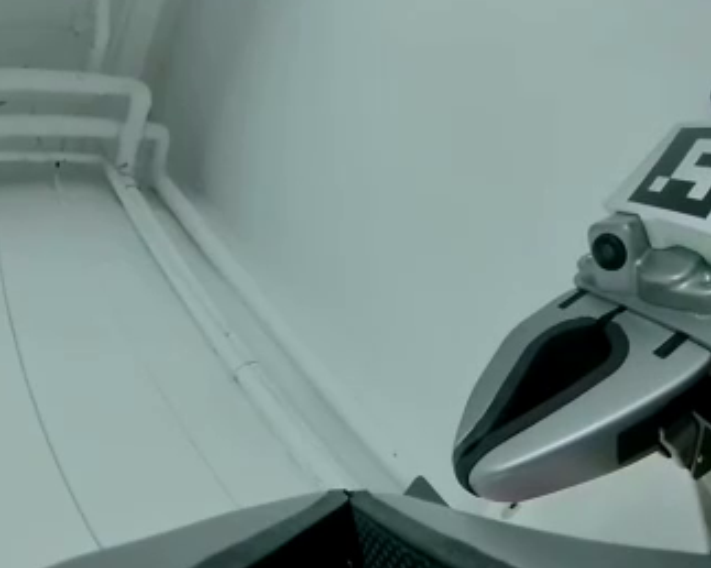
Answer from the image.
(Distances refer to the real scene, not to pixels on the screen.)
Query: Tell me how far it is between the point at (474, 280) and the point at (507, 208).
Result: Close to 8.7 inches.
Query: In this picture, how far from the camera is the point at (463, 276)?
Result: It's roughly 36.7 inches from the lens.
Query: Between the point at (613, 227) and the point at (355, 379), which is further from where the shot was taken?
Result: Farther: the point at (355, 379)
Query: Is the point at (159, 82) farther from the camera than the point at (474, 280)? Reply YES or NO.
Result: YES
